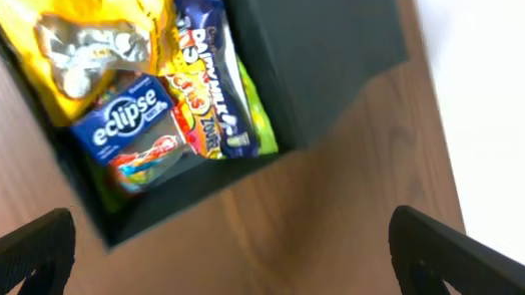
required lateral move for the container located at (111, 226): Left.
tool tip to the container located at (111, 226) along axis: 14 cm.
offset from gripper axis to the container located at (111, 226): Left: 10 cm / down: 13 cm.
